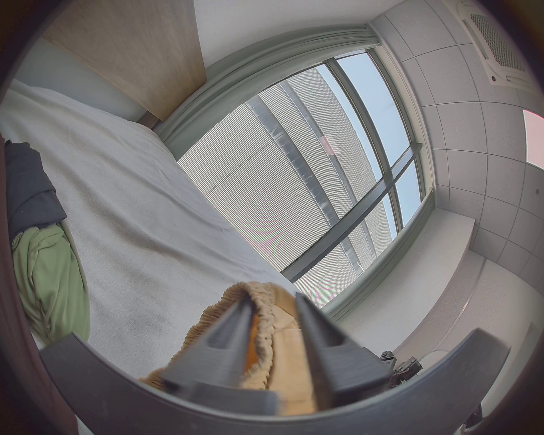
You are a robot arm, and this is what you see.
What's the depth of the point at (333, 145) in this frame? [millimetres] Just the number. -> 1208
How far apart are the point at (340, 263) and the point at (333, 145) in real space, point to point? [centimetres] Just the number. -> 120.6
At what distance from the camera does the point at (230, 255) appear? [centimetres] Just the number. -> 58.9
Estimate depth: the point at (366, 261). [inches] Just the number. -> 63.7
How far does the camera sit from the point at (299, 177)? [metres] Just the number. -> 1.197
